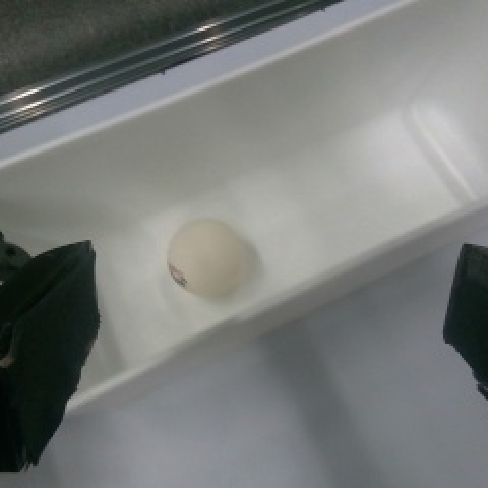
- the pale ball width (mm): 48
- the pale ball depth (mm): 252
